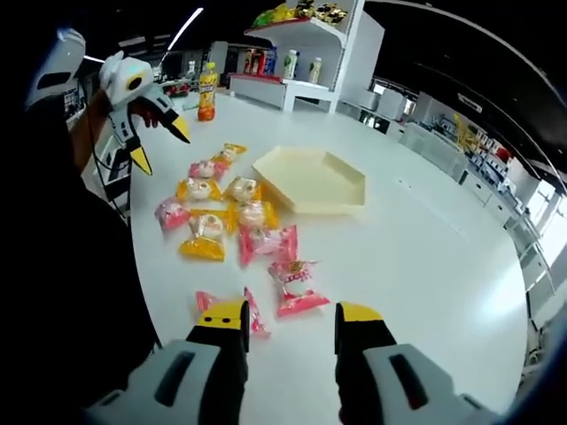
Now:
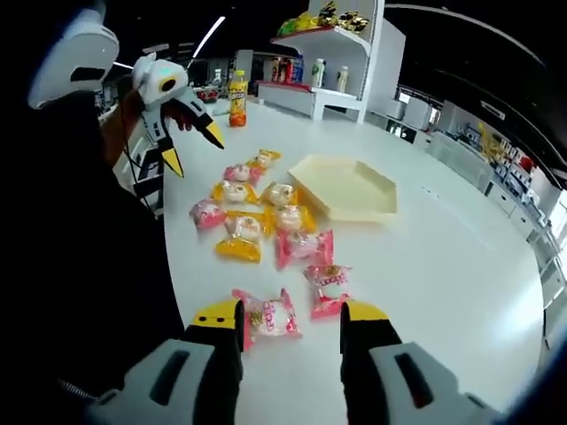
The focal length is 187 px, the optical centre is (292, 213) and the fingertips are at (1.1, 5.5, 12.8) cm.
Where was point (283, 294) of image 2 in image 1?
[246, 293]
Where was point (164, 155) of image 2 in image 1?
[132, 154]
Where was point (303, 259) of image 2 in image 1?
[267, 255]
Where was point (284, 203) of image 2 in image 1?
[247, 198]
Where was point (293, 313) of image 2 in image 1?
[257, 312]
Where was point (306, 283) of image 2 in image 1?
[271, 280]
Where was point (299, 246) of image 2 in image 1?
[262, 243]
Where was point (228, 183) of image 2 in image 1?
[192, 181]
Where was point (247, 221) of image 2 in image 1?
[209, 220]
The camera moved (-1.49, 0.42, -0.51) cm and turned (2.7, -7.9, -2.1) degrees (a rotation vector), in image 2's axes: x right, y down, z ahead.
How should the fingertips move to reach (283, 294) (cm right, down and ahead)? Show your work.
In image 1: (246, 293)
Lens distortion: too large to triangulate
Estimated depth ≈ 15.6 cm
Right of the camera ≈ -0.8 cm
Down from the camera ≈ 7.3 cm
Offset = (right, down, depth) − fingertips = (-0.8, 7.3, 15.6) − (1.1, 5.5, 12.8) = (-1.9, 1.8, 2.8) cm
Between the fingers? no
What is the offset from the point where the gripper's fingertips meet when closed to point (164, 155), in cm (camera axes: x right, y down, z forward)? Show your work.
In image 1: (132, 154)
Lens distortion: too large to triangulate
Estimated depth ≈ 20.9 cm
Right of the camera ≈ -18.0 cm
Down from the camera ≈ -8.2 cm
Offset = (right, down, depth) − fingertips = (-18.0, -8.2, 20.9) − (1.1, 5.5, 12.8) = (-19.1, -13.7, 8.1) cm
Between the fingers? no
